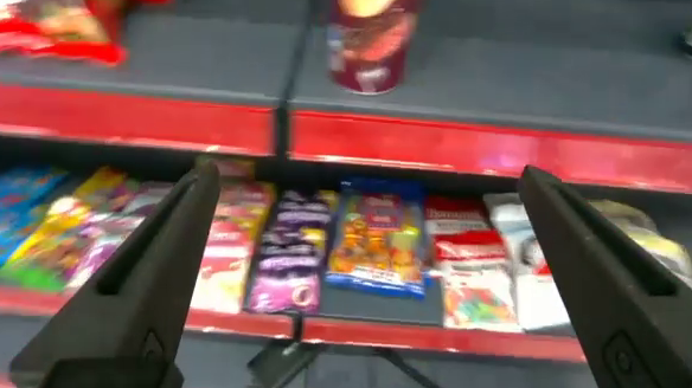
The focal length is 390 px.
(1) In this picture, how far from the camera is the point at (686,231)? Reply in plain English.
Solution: About 0.774m.
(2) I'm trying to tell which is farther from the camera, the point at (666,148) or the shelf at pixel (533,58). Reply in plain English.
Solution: Looks like the shelf at pixel (533,58).
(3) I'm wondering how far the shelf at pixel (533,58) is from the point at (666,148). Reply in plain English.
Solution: 0.145m
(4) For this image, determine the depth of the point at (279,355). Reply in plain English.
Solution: Depth: 0.937m.
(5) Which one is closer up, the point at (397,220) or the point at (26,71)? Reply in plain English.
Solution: Looks like the point at (26,71).
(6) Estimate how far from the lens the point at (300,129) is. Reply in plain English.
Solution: The depth is 0.316m.
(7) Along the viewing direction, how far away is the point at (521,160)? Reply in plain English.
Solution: 0.320m.
